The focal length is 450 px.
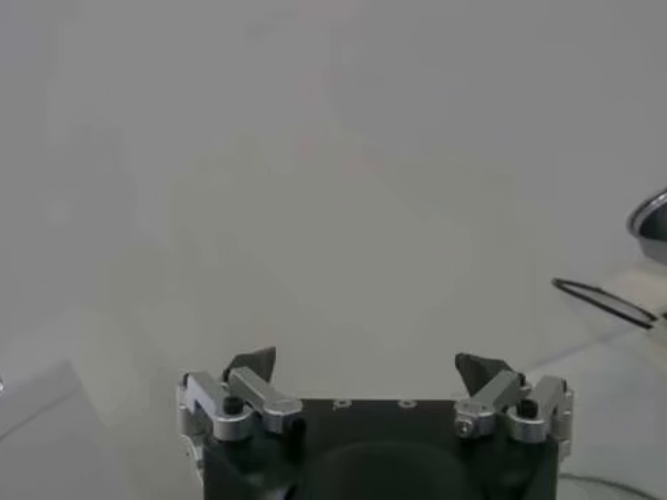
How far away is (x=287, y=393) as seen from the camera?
71.1 centimetres

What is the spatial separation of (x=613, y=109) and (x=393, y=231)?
33.8cm

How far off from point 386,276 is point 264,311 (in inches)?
7.66

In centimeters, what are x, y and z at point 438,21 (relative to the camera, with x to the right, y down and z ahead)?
(14.0, -30.6, 59.3)

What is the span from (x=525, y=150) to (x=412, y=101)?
170 mm

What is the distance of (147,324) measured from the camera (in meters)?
0.71

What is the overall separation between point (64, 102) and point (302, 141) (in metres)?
0.36

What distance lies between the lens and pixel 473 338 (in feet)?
2.19

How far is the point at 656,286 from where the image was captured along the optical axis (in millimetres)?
327

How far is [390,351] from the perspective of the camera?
68.3cm

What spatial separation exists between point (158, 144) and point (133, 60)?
4.80 inches

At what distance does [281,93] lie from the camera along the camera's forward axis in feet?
2.07

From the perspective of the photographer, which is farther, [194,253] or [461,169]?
[194,253]

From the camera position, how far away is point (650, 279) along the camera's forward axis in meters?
0.34

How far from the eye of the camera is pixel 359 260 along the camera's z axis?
661 millimetres

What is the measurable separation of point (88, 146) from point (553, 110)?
2.189ft

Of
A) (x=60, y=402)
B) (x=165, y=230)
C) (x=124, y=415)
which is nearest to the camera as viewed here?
(x=60, y=402)

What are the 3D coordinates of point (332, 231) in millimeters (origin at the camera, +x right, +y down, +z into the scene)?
(-2, -27, 657)

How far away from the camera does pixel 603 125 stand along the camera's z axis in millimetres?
594

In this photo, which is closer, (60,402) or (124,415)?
(60,402)

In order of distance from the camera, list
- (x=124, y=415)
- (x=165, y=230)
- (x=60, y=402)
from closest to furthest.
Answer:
(x=60, y=402)
(x=165, y=230)
(x=124, y=415)

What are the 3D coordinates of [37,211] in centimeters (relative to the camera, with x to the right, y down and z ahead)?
(-45.5, -5.9, 69.2)

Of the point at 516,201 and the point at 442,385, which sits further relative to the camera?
the point at 442,385
